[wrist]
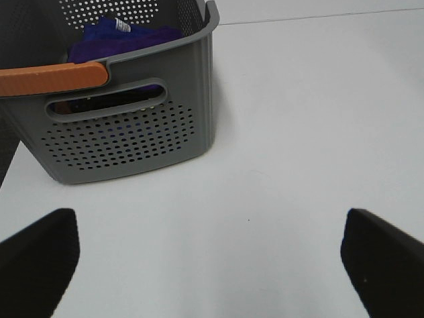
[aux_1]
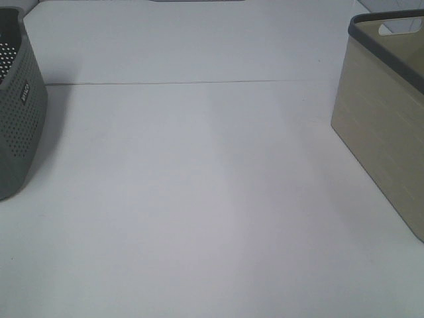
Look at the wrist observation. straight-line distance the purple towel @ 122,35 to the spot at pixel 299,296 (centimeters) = 46.5
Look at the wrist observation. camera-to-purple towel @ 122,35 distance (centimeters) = 54.6
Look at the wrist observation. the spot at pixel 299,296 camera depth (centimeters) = 34.5
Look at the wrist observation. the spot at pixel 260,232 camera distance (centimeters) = 38.9
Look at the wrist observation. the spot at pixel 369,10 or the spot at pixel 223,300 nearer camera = spot at pixel 223,300
